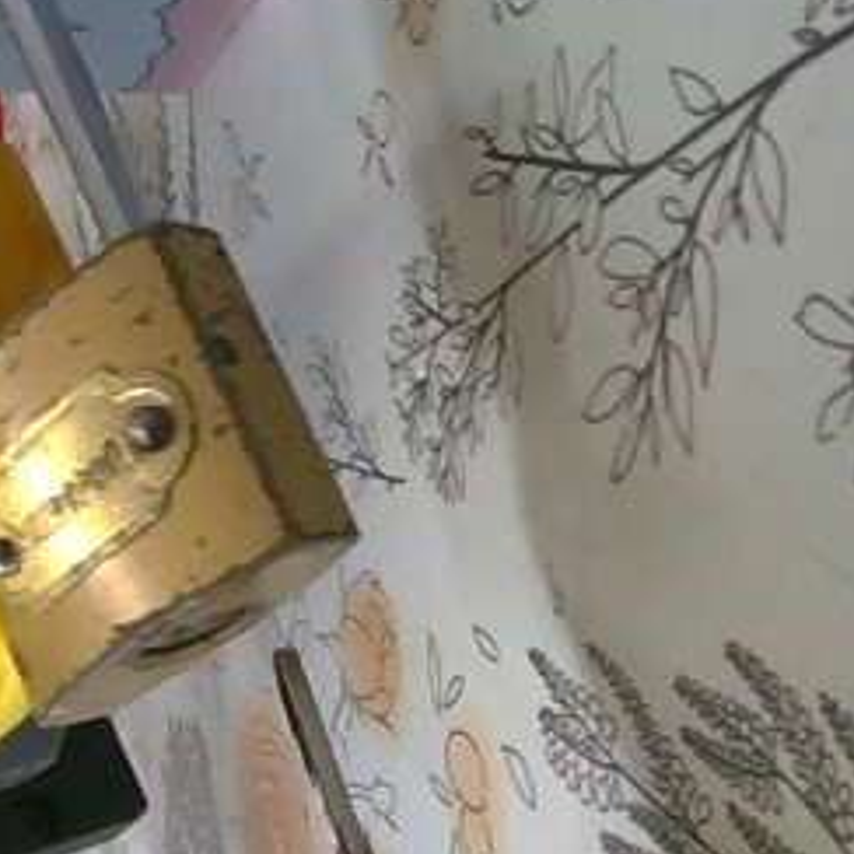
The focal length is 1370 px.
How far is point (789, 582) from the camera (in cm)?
8.3
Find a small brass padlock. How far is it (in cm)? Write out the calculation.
Location: (148, 498)
Edge pixels: (46, 297), (209, 649)
Apparent size = sqrt((209 - 46)^2 + (649 - 297)^2) = 388 px
Real size: about 2.9 cm
Depth = focal length * real size / apparent size = 1370 * 2.9 / 388 = 10.2 cm
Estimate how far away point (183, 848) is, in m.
0.262
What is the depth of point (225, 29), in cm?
17.7
